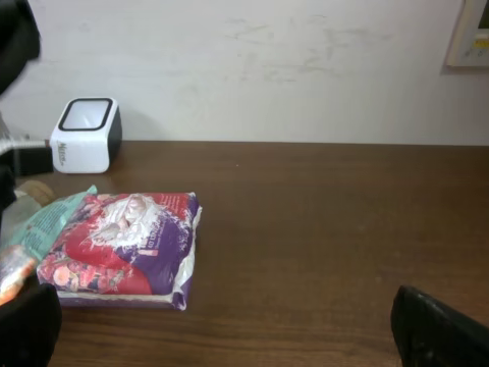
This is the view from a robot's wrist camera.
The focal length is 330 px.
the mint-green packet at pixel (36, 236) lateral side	left
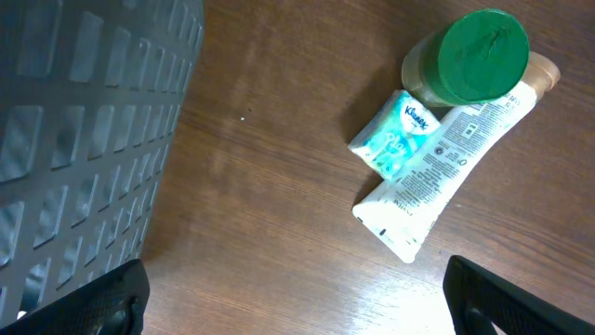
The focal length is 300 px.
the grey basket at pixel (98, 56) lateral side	left
